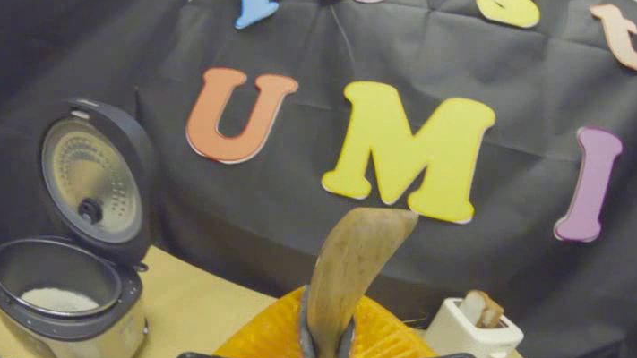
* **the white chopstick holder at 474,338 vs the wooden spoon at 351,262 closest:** The wooden spoon
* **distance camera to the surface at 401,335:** 9.4 cm
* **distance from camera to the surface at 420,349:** 8.3 cm
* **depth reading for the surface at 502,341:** 34.5 cm
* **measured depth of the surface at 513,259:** 52.9 cm
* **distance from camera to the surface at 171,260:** 79.9 cm
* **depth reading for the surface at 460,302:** 54.6 cm
